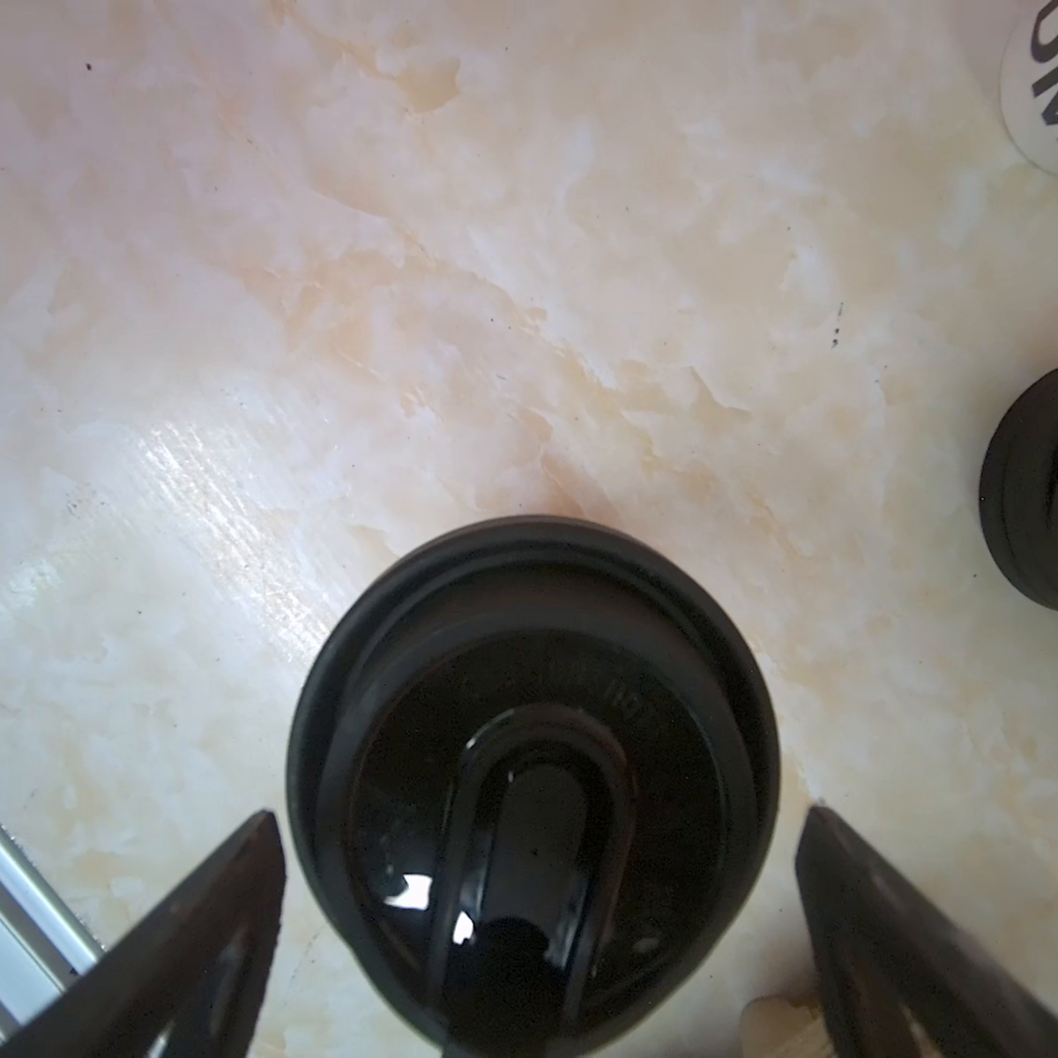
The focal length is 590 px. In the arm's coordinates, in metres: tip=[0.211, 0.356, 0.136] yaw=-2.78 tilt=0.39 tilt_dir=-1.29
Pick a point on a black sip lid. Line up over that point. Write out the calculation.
Black sip lid: pixel (532, 733)
Going straight down, the gripper lands at: (531, 843)
Error right in the image ≈ 0.000 m
Error up in the image ≈ 0.017 m
Image right, in the arm's axes = (cos(yaw), sin(yaw)) = (cos(-2.78), sin(-2.78)) = (-0.935, -0.354)
Image up, in the arm's axes = (-sin(yaw), cos(yaw)) = (0.354, -0.935)
Move = error right × image right + error up × image up = 0.000 × (-0.935, -0.354) + 0.017 × (0.354, -0.935) = (0.006, -0.016) m
Target = tip + move = (0.211, 0.356) + (0.006, -0.016) = (0.217, 0.340) m
Distance to move = √(0.006² + (-0.016)²) = 0.017 m
Lined up before moving (within 0.02 m)? 0.017 < 0.02, so yes
